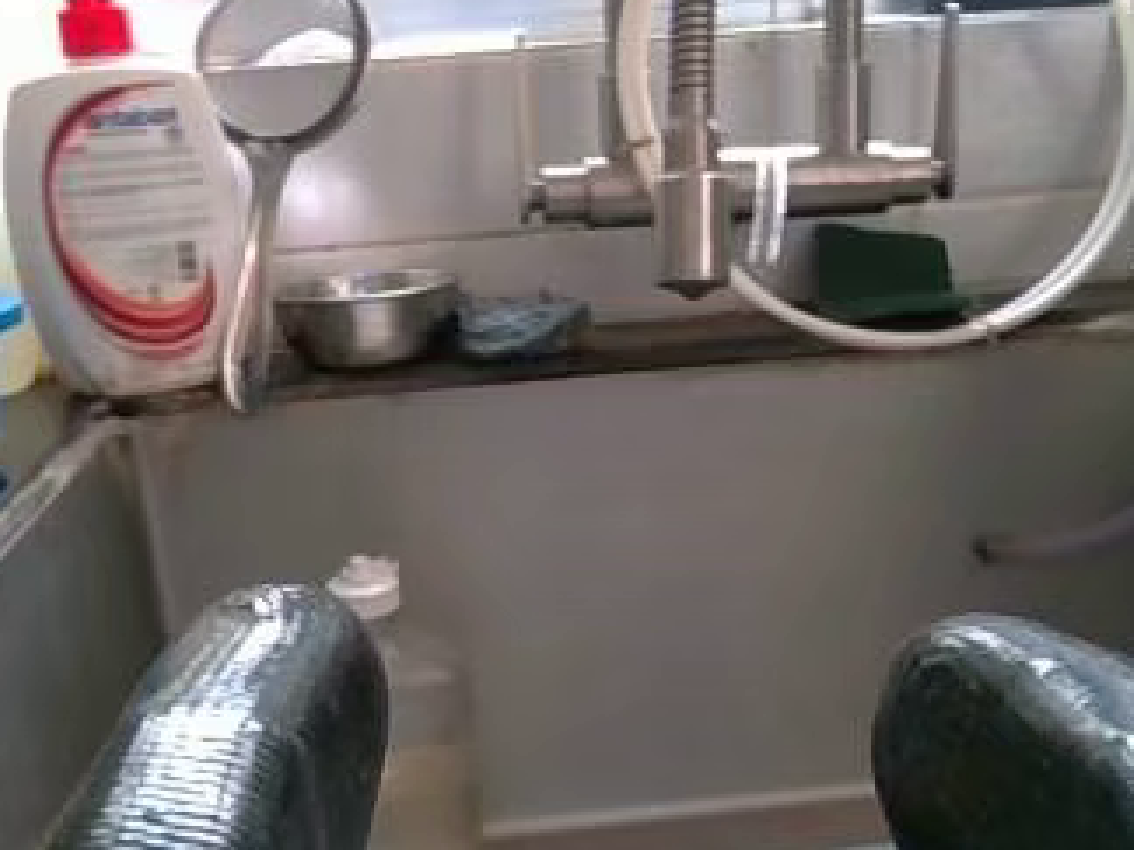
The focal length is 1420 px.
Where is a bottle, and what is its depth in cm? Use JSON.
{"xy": [124, 194], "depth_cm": 55.6}
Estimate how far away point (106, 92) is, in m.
0.547
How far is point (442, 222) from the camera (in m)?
0.629
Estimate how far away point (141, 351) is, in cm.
57.0
